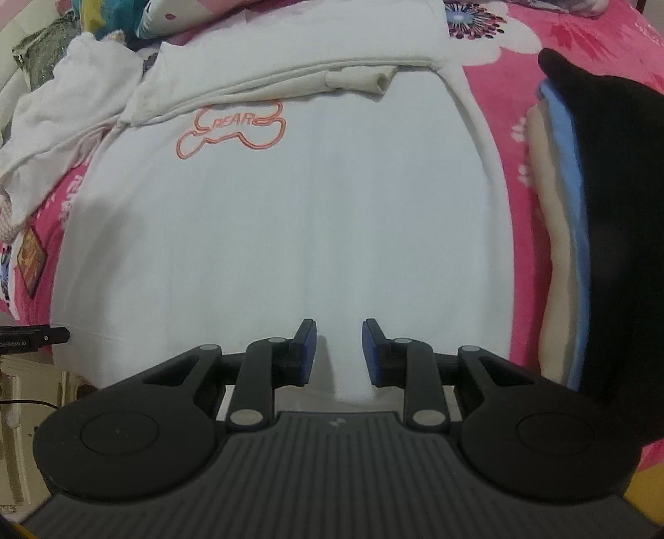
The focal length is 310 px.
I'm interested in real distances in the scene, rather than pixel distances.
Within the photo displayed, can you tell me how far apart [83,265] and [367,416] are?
1.186 ft

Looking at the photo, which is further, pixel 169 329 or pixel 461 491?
pixel 169 329

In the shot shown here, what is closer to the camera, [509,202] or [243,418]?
[243,418]

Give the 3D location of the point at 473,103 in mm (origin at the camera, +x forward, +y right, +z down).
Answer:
(214, 113, -140)

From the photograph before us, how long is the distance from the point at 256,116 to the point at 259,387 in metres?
0.27

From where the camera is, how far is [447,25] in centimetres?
28.1

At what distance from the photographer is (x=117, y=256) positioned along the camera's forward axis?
25.5 centimetres

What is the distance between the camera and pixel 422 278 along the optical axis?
18.4 cm

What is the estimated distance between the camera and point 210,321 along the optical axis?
0.21 meters

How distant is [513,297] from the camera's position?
0.17m

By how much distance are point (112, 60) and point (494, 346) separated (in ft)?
2.16

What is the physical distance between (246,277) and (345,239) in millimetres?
75

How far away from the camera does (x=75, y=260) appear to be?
27.3cm

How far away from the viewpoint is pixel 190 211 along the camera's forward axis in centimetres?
24.6

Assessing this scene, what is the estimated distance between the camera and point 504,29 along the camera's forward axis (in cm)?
26.8

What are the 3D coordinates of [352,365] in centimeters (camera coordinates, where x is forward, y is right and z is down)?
(17.4, 0.8, 5.5)

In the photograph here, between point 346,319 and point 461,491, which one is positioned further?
point 346,319
